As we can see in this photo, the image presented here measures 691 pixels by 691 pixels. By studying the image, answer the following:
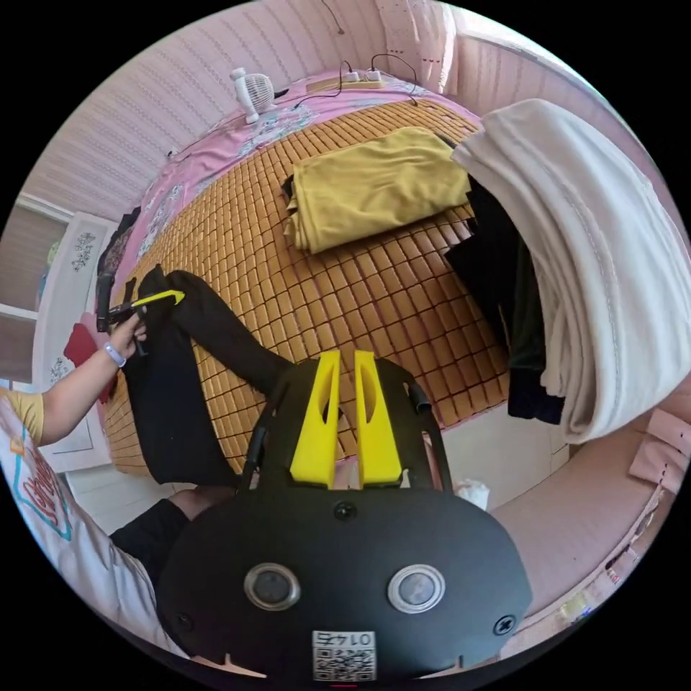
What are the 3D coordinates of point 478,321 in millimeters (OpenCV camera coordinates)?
(170, -41, 228)

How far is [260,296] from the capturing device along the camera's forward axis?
1.004 ft

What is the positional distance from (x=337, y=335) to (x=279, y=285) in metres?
0.13

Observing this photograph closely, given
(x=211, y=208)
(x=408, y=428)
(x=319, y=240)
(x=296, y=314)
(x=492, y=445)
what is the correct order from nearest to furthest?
(x=408, y=428), (x=319, y=240), (x=296, y=314), (x=211, y=208), (x=492, y=445)

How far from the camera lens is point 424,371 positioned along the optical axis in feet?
0.80

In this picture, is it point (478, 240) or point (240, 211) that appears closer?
point (478, 240)

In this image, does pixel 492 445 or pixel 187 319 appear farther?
pixel 492 445

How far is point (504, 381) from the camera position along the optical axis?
0.709ft

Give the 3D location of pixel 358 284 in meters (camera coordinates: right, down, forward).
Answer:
(0.015, -0.094, 0.269)

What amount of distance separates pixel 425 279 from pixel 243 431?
0.37 meters

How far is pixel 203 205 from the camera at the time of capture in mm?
392

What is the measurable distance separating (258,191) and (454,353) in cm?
50.5

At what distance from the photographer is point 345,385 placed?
264mm

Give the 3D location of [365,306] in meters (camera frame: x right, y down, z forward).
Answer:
(0.024, -0.063, 0.266)

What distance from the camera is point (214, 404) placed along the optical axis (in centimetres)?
31.9

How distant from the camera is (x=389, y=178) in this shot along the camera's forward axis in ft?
0.73

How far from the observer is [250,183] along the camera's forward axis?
35.4cm

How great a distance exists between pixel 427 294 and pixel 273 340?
230 mm

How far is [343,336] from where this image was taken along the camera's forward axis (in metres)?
0.27

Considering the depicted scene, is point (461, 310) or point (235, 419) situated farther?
point (235, 419)

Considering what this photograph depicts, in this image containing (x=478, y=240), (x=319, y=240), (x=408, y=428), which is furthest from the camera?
(x=319, y=240)

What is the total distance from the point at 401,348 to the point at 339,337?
0.08m

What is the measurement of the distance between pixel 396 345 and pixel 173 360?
17.90 inches
